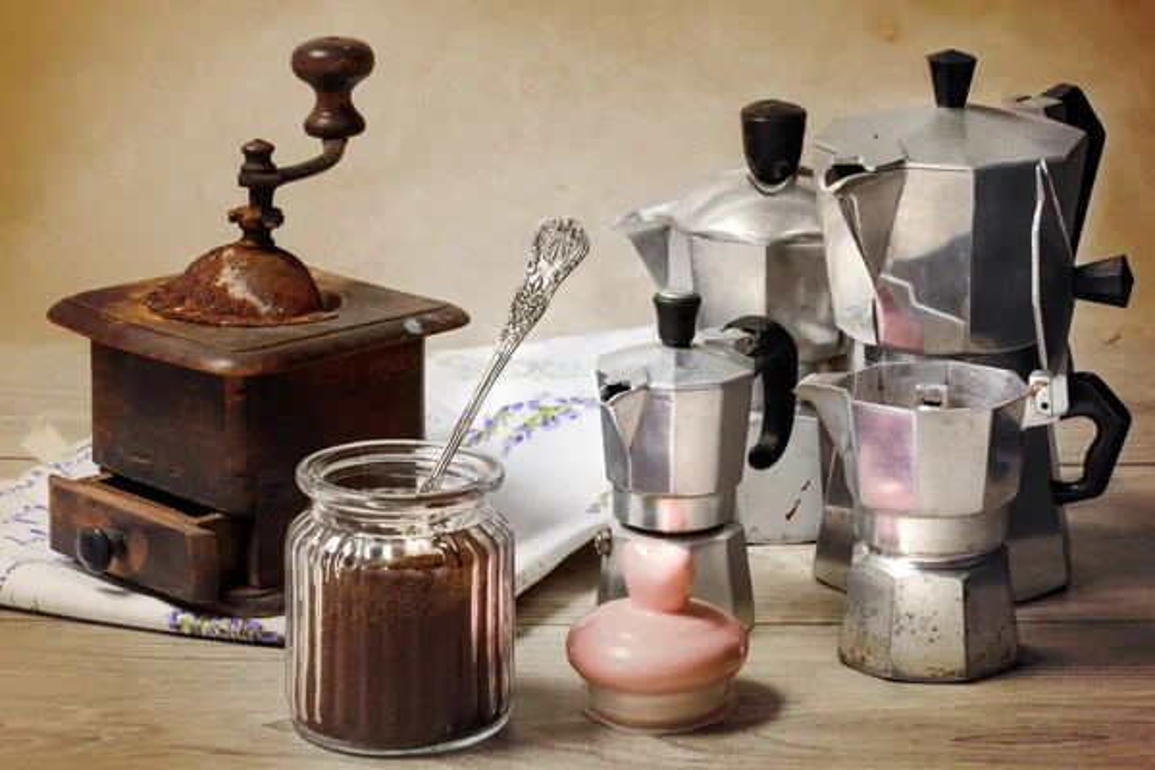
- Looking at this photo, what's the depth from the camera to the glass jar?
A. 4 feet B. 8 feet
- A
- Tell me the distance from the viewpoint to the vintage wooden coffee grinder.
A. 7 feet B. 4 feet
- B
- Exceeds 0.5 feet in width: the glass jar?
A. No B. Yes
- A
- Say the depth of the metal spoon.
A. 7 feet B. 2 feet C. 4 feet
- C
